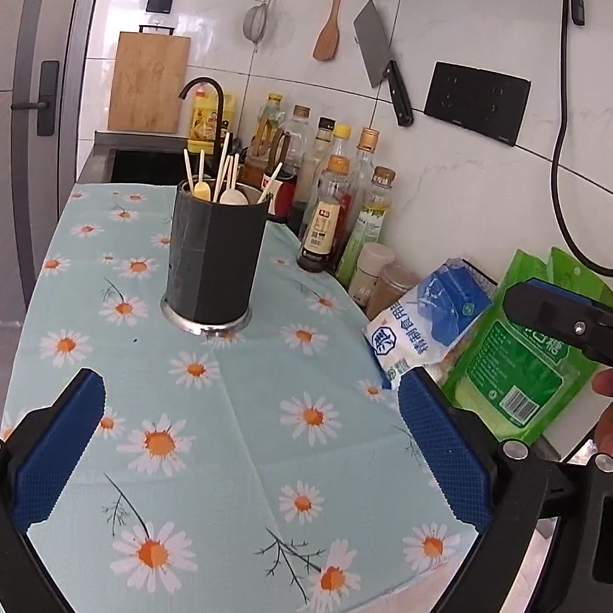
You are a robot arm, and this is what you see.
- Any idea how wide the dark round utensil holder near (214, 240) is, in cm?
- I'd put it at 10.2 centimeters.
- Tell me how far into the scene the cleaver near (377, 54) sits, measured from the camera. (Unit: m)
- Estimated at 0.566 meters.
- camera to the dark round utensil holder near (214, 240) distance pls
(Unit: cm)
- Its depth is about 38.8 centimeters.
